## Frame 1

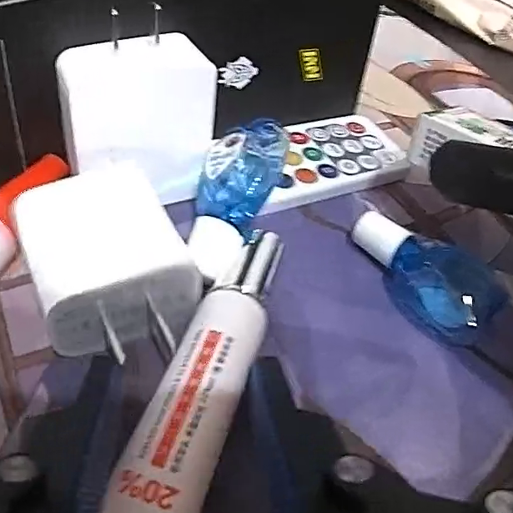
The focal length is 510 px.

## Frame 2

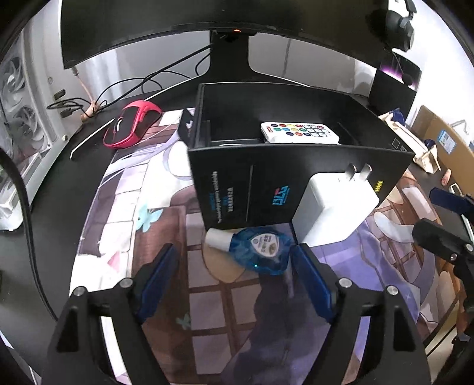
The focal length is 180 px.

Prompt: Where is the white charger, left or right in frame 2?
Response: right

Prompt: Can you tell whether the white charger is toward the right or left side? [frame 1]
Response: left

